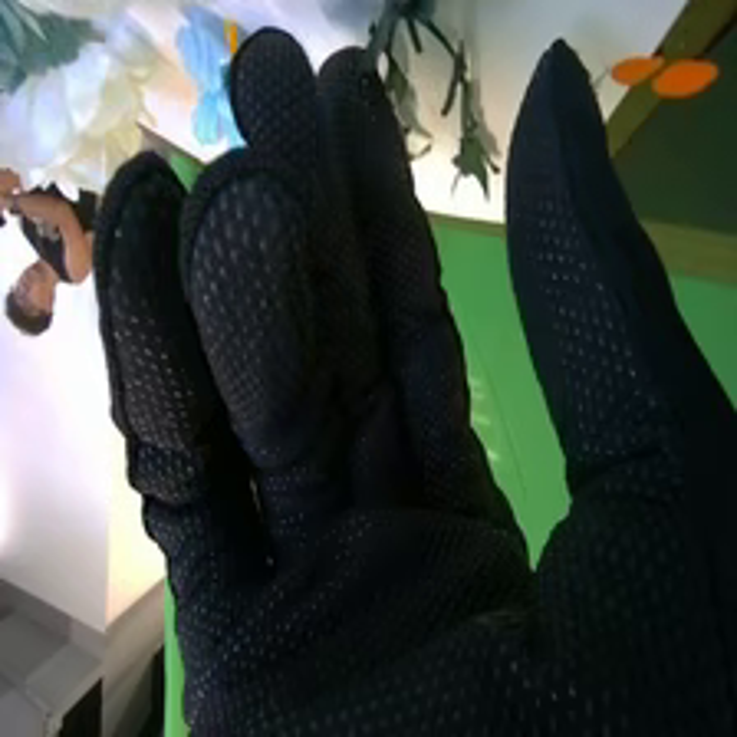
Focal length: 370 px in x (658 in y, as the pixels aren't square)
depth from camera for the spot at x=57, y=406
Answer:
2535mm or so.
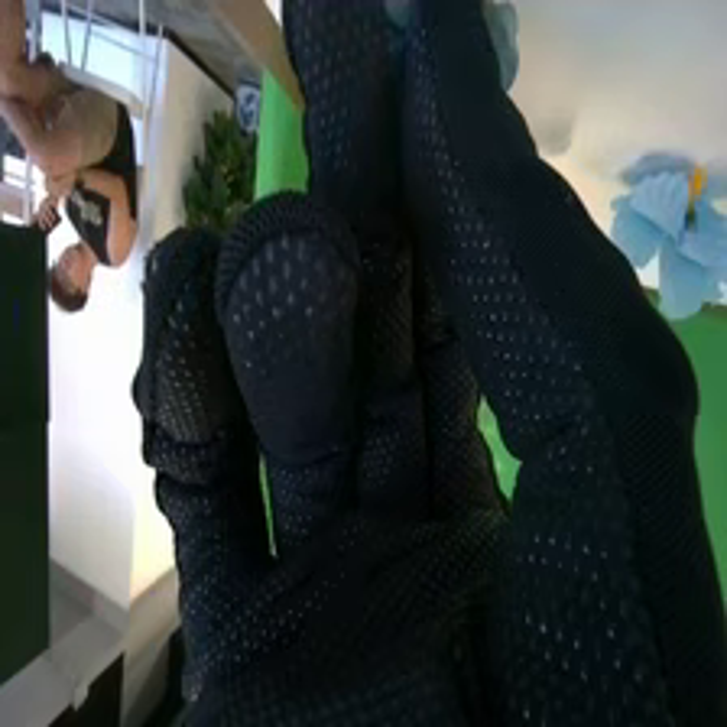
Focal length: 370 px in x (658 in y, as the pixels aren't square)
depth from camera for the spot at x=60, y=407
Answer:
2612mm or so.
